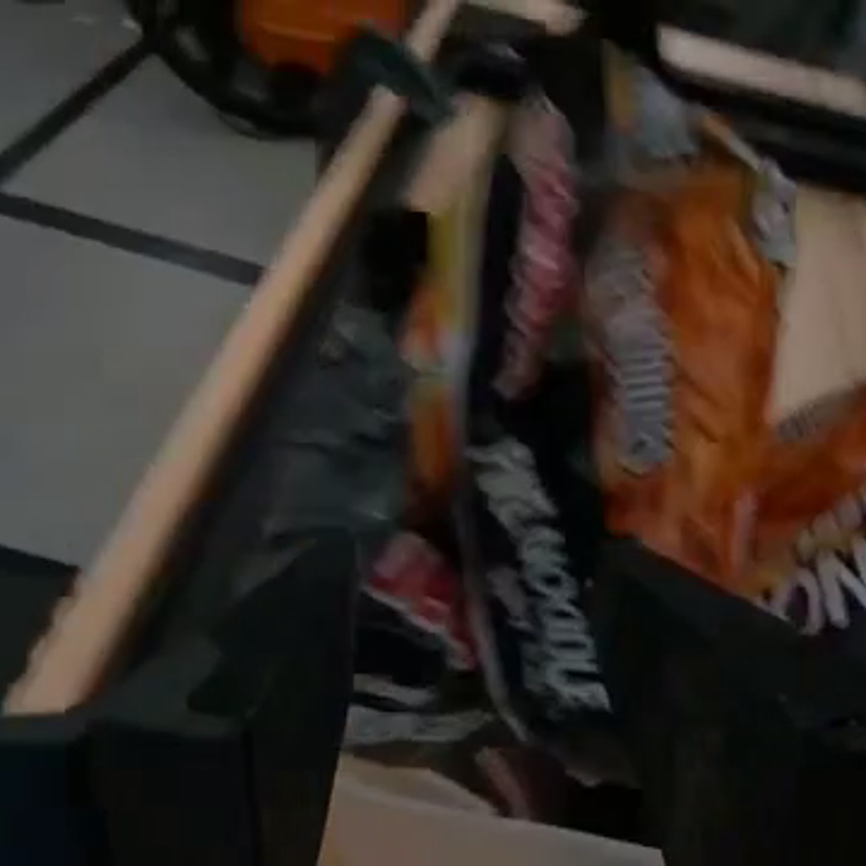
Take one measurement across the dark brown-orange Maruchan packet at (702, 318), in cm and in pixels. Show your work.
Actual span ≈ 3.6 cm
Edges: (585, 306), (776, 327)
Span in the image = √((776 − 585)² + (327 − 306)²) = 192 px
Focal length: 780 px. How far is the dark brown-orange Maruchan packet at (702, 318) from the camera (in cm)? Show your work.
Distance from the camera = focal length × actual span ÷ span in the image = 780 × 3.6 ÷ 192 = 14.6 cm
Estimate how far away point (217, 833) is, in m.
0.049
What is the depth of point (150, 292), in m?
1.381
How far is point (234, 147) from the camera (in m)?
1.734
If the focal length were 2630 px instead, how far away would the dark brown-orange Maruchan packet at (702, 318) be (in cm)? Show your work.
Distance from the camera = focal length × actual span ÷ span in the image = 2630 × 3.6 ÷ 192 = 49.3 cm
